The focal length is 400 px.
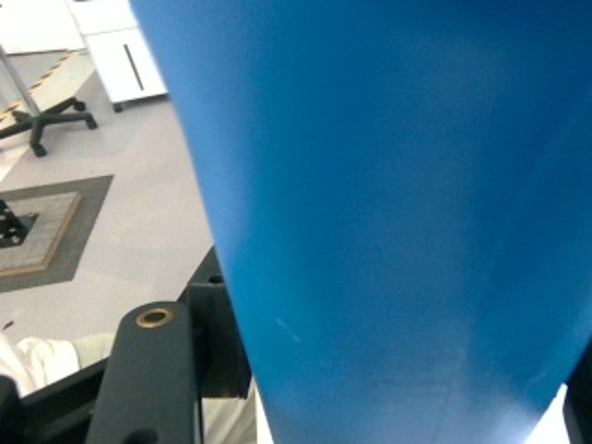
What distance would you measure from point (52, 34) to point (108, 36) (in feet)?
5.51

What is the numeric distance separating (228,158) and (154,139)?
8.341ft

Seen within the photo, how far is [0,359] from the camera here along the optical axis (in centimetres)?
39.9

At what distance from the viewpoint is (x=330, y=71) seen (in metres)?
0.04

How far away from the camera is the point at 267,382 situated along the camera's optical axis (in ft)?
0.24

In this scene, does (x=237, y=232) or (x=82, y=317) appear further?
(x=82, y=317)

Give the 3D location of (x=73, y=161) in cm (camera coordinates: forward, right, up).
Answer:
(233.6, -124.2, 33.7)

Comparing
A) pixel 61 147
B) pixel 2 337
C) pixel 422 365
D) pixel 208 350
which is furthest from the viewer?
pixel 61 147

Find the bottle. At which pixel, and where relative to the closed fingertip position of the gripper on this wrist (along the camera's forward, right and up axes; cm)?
(433, 202), offset (-7.1, -0.3, 0.8)

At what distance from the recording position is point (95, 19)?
262.3 cm

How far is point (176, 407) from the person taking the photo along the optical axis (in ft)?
0.18

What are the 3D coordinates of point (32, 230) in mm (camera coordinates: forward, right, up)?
(1873, -1171, -37)

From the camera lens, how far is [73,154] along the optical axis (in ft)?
7.89

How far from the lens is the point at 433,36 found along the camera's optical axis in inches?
1.27

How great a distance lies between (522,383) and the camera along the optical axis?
6.1 cm

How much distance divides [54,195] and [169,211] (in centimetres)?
69.7

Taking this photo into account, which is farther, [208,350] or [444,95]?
[208,350]

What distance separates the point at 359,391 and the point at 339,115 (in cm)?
4.4
